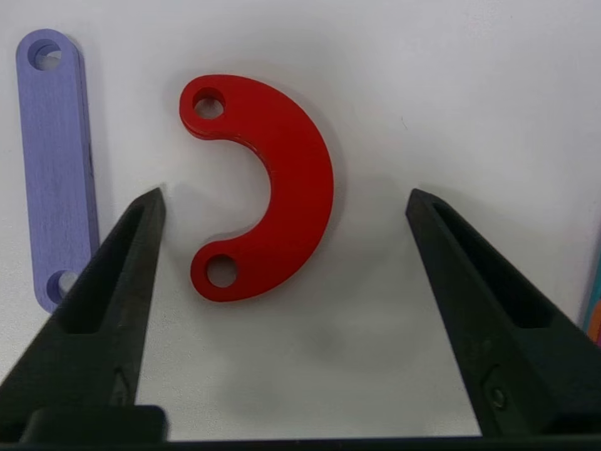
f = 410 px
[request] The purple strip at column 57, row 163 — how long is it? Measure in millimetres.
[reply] 74
